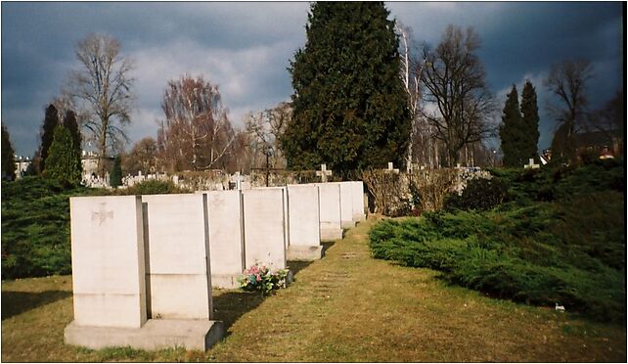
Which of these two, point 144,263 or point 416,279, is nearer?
point 144,263

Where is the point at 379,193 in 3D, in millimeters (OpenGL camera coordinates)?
(2802, -485, -18422)

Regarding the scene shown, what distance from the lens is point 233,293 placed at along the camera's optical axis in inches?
249

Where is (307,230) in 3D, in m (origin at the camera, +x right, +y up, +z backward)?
(-0.14, -1.07, -9.41)

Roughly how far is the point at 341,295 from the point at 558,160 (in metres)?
3.52

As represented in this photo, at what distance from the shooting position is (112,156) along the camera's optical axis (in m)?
25.7

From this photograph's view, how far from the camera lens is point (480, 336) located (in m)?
4.15

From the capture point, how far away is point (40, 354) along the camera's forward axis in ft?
12.7

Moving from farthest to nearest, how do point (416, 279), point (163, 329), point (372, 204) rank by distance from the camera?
point (372, 204) > point (416, 279) > point (163, 329)

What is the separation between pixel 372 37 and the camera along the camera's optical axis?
19.9m

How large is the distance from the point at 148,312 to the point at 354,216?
11587mm

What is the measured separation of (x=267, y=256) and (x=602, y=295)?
461 cm

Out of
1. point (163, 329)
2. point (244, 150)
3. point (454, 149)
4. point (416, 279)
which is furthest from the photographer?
point (244, 150)

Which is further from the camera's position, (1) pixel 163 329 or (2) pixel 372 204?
(2) pixel 372 204

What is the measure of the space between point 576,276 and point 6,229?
7.53m

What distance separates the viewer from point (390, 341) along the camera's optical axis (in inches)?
161

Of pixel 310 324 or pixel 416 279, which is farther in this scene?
pixel 416 279

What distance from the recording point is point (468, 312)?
16.2ft

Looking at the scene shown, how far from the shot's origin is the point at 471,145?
2658 cm

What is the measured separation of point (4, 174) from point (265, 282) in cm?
535

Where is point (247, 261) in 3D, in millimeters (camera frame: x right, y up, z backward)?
(-1100, -1328, -7125)

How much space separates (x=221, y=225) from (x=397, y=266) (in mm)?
3271

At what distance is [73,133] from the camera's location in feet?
66.2
